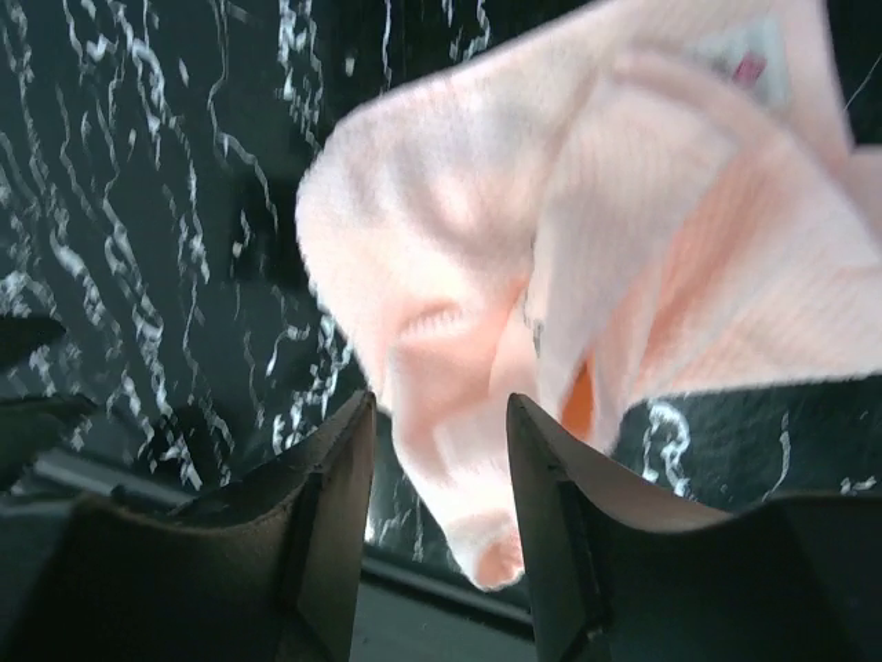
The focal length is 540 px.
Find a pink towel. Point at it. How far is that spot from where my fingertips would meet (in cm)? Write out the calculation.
Where the fingertips would meet: pixel (440, 407), depth ≈ 14.9 cm
Pink towel: pixel (576, 200), depth ≈ 20.2 cm
Forward = object depth - fingertip depth = 20.2 - 14.9 = 5.3 cm
Right of the fingertips ≈ 5.1 cm
Down from the fingertips ≈ -7.0 cm
Total distance = √(forward² + right² + down²) = √(5.3² + 5.1² + (-7.0)²) = 10.2 cm
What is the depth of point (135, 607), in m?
0.041
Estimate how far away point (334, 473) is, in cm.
9.5
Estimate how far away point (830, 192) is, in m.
0.184
